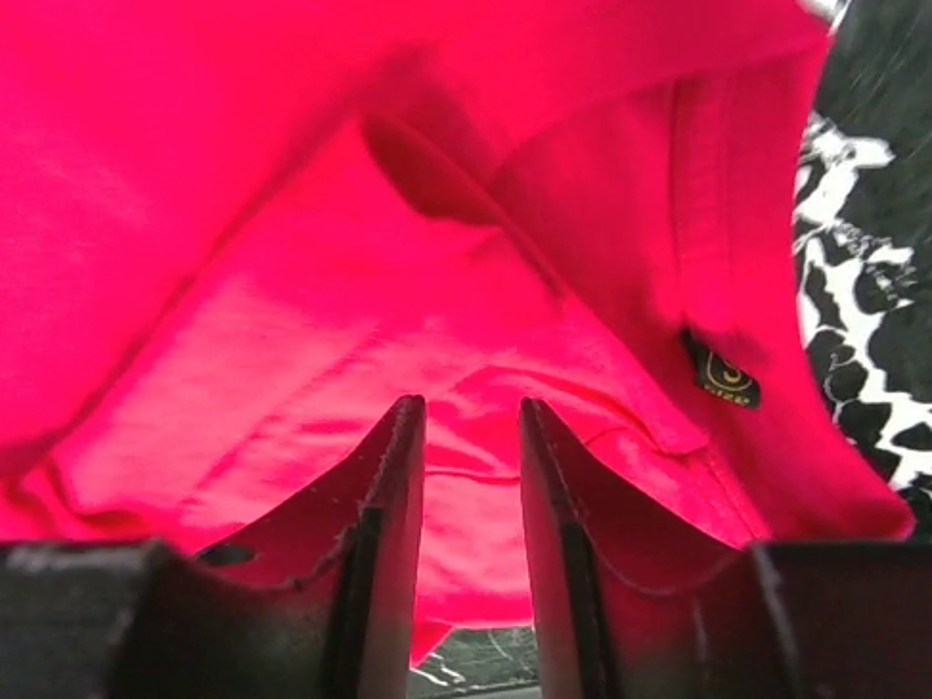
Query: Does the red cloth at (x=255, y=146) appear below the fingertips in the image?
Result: No.
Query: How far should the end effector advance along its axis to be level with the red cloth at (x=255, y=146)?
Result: Roughly 0.044 m ahead of the tips.
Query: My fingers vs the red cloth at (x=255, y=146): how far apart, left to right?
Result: 0.044 m left, more or less.
